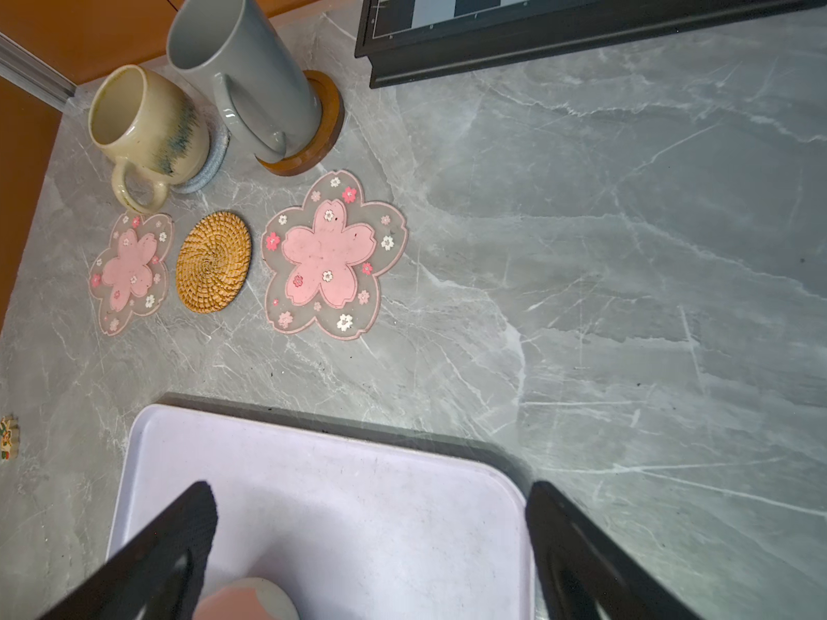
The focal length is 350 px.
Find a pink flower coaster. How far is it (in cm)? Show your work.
Location: (335, 242)
Edges: (297, 332), (357, 181)
Apparent size = √((357 − 297)² + (332 − 181)²) = 162 px
True size ≈ 14.3 cm
Depth = focal length × true size ÷ apparent size = 350 × 14.3 ÷ 162 = 30.9 cm
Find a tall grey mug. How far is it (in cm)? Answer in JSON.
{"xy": [228, 52], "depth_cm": 25.2}
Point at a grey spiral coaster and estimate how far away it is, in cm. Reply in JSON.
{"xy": [217, 138], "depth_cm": 41.5}
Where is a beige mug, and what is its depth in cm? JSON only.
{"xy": [149, 130], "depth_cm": 33.5}
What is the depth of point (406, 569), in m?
0.246
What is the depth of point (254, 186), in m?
0.383
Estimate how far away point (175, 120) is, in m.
0.350
